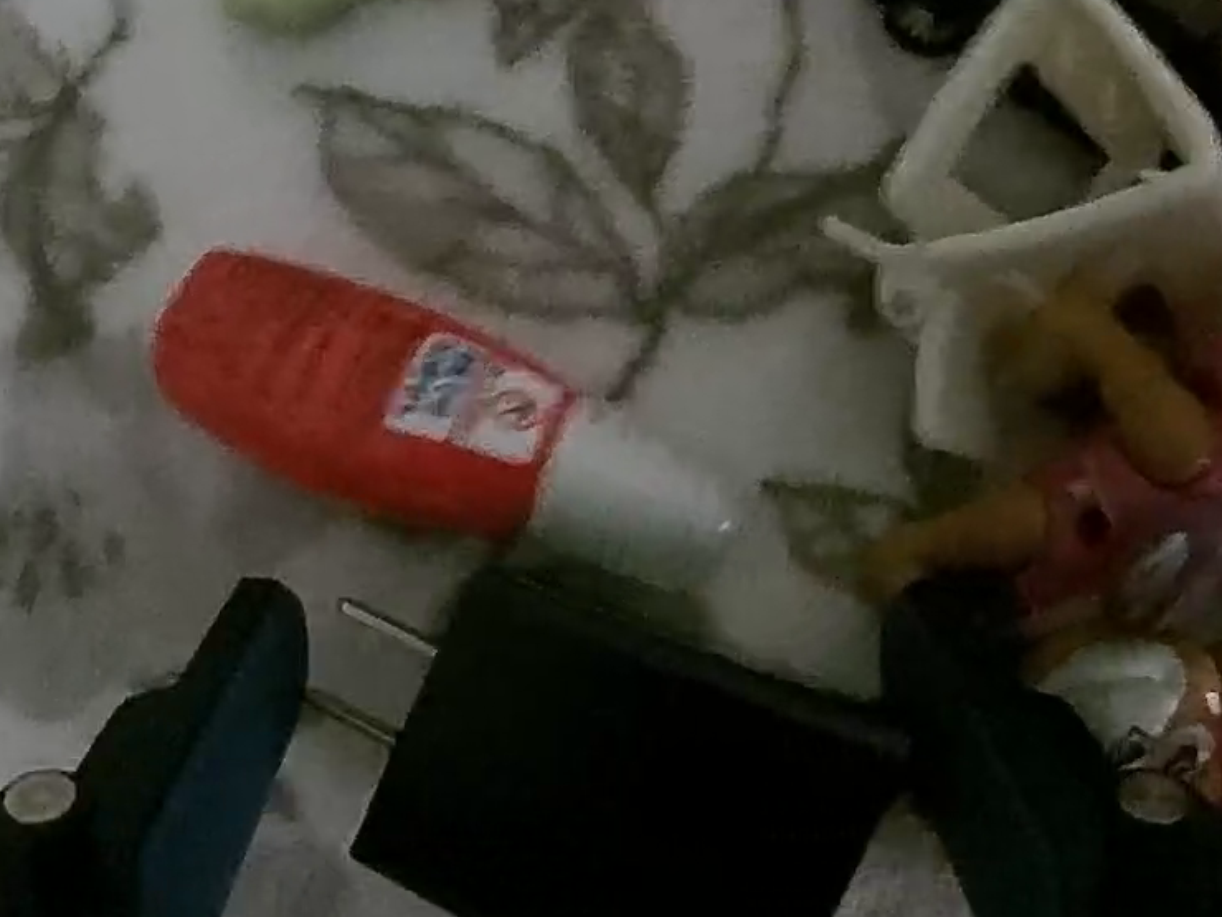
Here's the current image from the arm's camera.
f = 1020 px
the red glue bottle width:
2.6 cm.
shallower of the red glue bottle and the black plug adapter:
The black plug adapter.
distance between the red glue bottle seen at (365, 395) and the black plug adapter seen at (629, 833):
5.7 cm.
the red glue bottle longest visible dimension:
7.6 cm.
